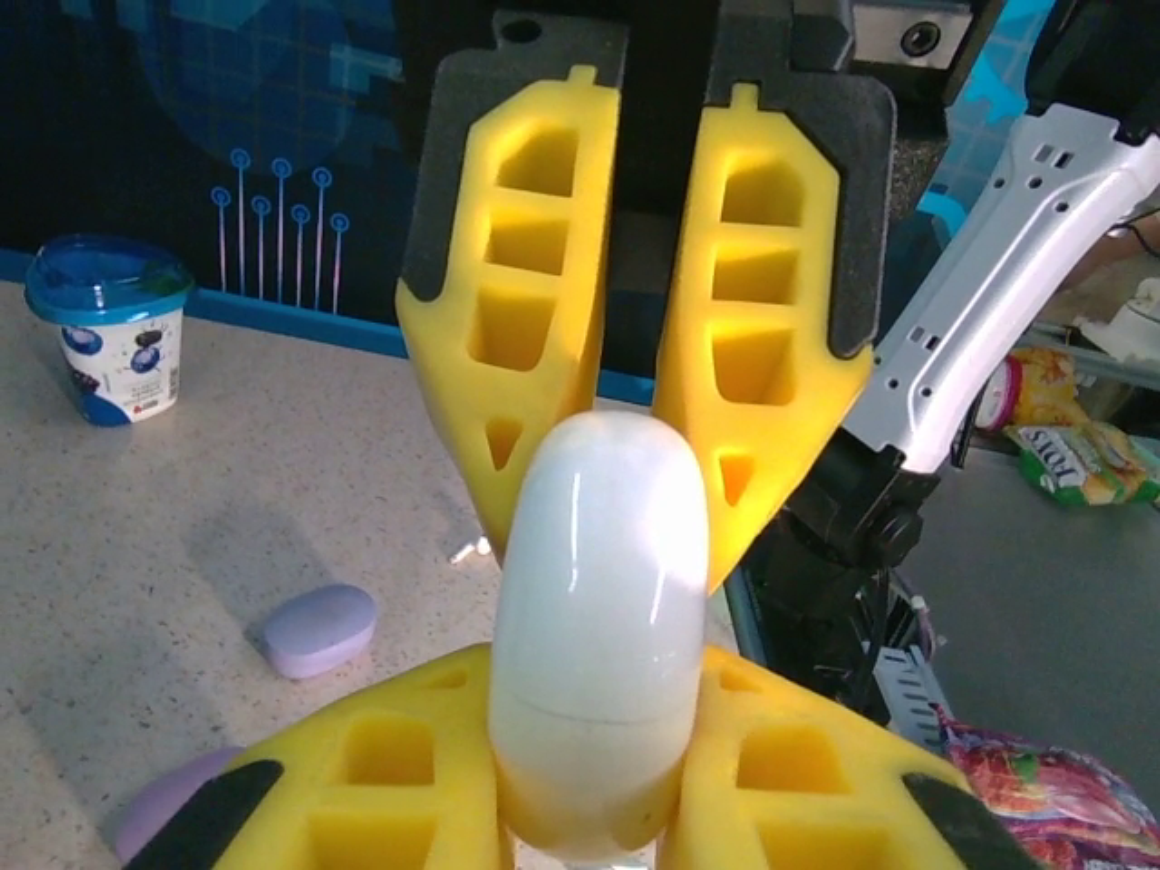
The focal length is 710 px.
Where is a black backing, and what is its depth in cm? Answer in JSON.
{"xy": [432, 200], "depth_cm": 9.3}
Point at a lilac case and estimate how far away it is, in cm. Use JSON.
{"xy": [318, 629], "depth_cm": 36.9}
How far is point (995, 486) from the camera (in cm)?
72.8
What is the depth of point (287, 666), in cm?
36.1
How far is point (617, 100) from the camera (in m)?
0.096
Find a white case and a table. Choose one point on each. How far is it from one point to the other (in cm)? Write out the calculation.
White case: pixel (599, 635), depth ≈ 5.9 cm
Table: pixel (164, 526), depth ≈ 43.5 cm
Difference in the image plane ≈ 26.3 cm
Depth difference = 43.5 − 5.9 = 37.6 cm
Distance = √(difference in the image plane² + depth difference²) = √(26.3² + 37.6²) = 45.9 cm
